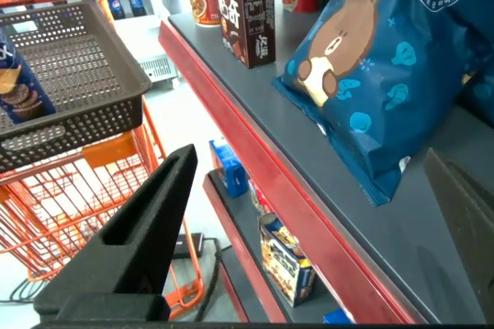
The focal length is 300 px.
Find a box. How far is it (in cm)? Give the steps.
Position in the image: (287, 266)
Edges: (259, 222), (308, 296)
Span in pixels = √((308 - 259)² + (296 - 222)²) = 89 px
Real span ≈ 16.5 cm
Distance from the camera = focal length · real span / span in pixels = 300 · 16.5 / 89 = 55.6 cm
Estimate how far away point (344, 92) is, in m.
0.263
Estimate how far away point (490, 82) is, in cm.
29.9
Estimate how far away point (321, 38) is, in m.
0.292
